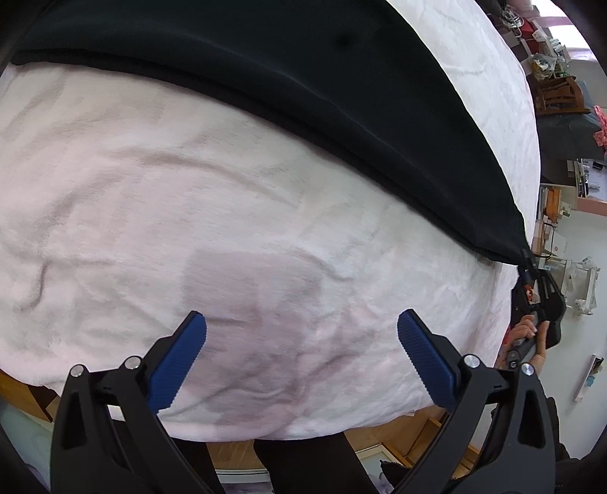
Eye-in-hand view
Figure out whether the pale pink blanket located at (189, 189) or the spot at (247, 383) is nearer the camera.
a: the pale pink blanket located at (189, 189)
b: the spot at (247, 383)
a: the pale pink blanket located at (189, 189)

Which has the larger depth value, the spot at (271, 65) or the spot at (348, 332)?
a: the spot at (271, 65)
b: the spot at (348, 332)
b: the spot at (348, 332)

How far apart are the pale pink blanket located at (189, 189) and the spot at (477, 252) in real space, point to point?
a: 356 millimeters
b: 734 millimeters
a: 356 millimeters

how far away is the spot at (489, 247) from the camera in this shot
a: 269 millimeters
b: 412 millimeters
a: 269 millimeters

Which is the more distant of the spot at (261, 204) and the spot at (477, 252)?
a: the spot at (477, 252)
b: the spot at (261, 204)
a: the spot at (477, 252)

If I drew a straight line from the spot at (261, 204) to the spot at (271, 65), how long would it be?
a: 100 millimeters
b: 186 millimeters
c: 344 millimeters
a: 100 millimeters

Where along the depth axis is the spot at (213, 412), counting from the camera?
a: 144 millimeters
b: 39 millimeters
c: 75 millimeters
a: 144 millimeters

